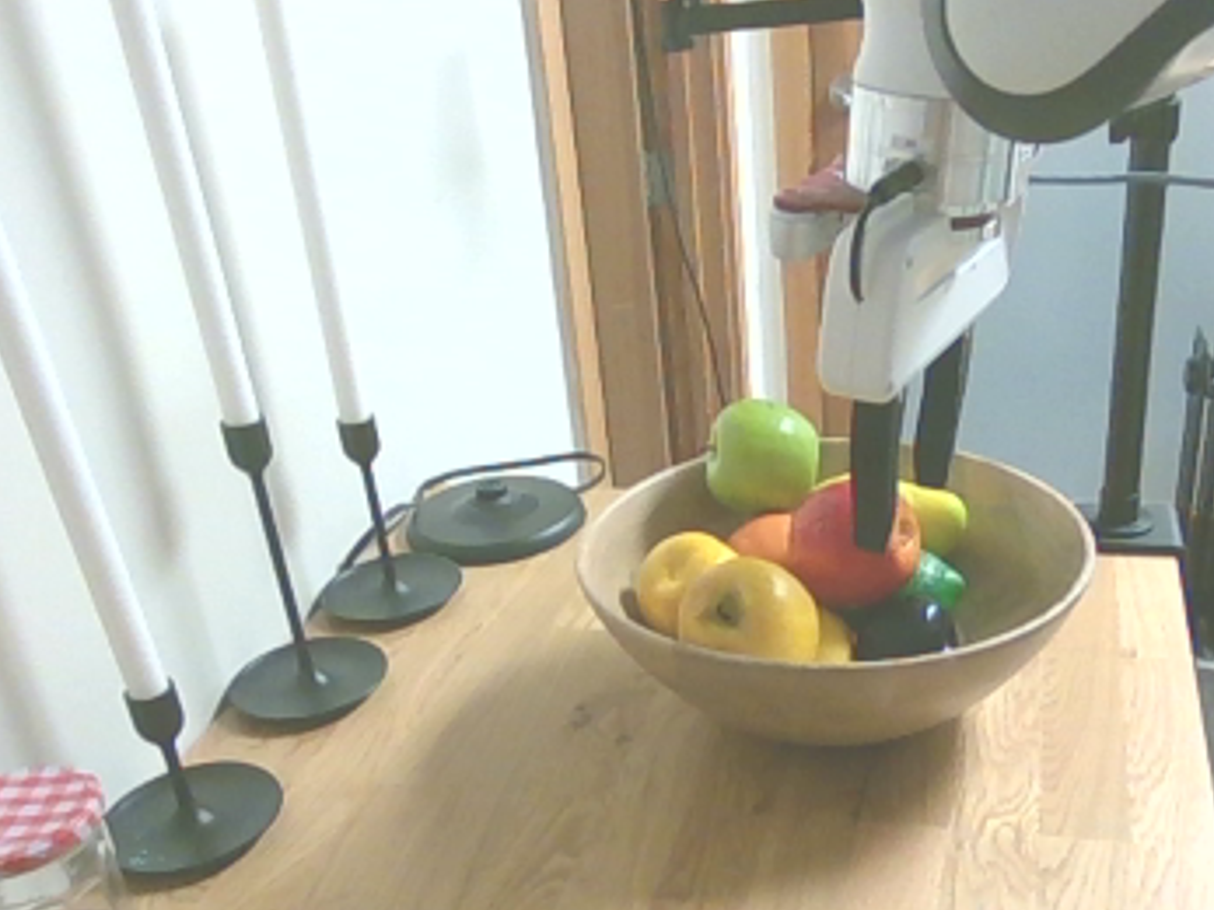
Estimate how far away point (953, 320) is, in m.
0.685
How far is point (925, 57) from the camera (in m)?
0.601
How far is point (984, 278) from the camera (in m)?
0.720
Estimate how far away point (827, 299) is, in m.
0.610
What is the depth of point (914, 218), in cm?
61.6
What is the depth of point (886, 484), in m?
0.687
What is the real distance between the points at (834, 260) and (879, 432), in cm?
9.7
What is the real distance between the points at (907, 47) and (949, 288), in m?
0.114
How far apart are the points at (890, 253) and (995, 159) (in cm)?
7.5
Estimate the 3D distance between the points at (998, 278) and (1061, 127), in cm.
24.0
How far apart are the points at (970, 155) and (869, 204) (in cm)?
6.4
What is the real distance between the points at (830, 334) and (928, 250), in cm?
6.0
